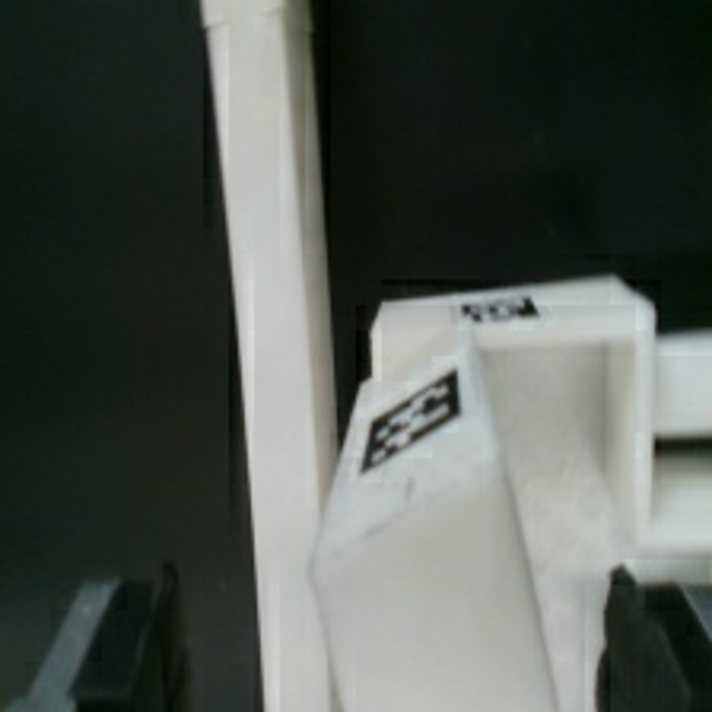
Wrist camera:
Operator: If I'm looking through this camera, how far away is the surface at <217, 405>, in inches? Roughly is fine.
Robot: Roughly 7 inches.
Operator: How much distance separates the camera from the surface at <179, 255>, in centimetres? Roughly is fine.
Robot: Roughly 17 centimetres.
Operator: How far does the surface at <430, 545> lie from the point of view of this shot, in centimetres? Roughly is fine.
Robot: Roughly 7 centimetres.
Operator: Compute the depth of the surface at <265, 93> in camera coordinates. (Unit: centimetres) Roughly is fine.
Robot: Roughly 13 centimetres.
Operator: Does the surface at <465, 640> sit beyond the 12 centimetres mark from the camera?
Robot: No.
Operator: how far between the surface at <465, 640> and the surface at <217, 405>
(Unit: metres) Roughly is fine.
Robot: Roughly 0.12 metres.
